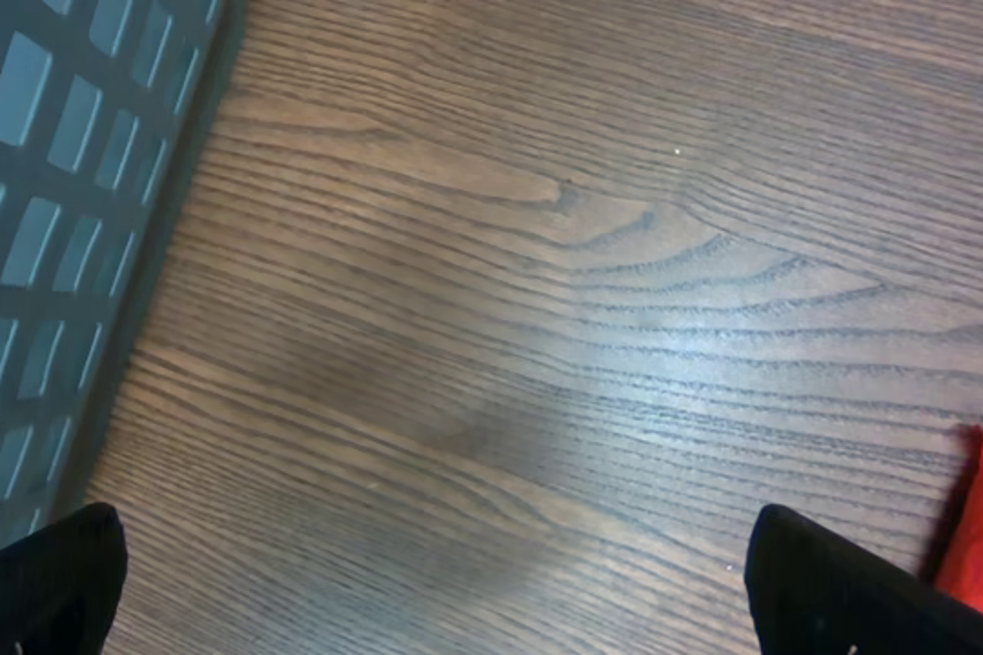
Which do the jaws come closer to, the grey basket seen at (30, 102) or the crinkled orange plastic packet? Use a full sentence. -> For the grey basket versus the crinkled orange plastic packet, the item nearer the tool tip is the grey basket.
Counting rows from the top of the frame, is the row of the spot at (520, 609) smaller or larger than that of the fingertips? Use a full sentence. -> The row number is larger for the spot at (520, 609).
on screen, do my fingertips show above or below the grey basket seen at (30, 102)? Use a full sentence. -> In the camera image, the fingertips are below the grey basket seen at (30, 102).
